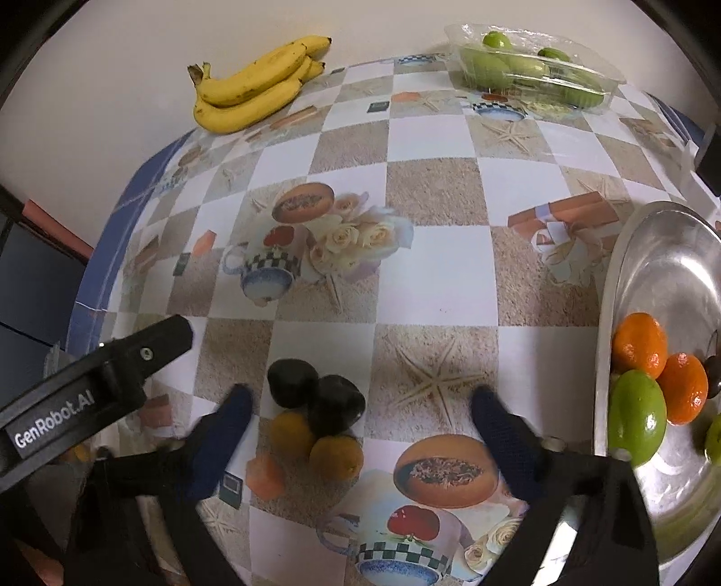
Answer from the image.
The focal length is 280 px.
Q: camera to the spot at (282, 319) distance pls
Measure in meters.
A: 0.170 m from the camera.
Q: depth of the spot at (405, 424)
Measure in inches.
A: Somewhere near 5.1 in.
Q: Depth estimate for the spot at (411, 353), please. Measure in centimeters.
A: The depth is 14.0 cm.
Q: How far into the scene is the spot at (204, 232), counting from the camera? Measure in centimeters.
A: Roughly 22.8 cm.
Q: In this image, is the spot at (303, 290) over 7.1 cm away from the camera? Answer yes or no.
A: Yes
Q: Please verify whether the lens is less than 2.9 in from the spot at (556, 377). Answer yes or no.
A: No
